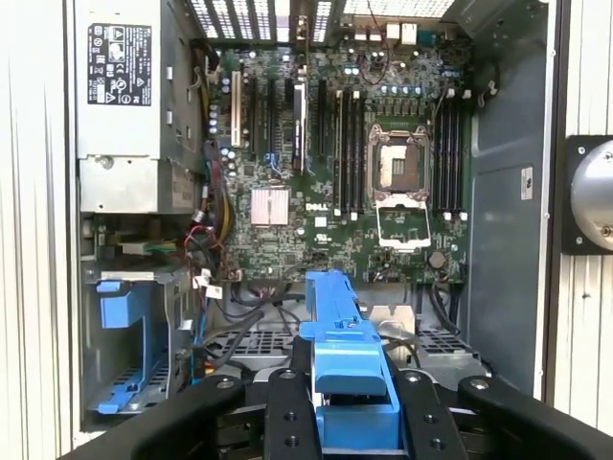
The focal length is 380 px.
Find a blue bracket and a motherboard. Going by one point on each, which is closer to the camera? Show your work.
Blue bracket: pixel (350, 355), depth ~ 10.7 cm
Motherboard: pixel (341, 139), depth ~ 46.6 cm
Comparison: 10.7 < 46.6
Closer: blue bracket
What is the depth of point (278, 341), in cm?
44.3
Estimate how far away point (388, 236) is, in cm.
47.8
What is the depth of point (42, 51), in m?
0.458
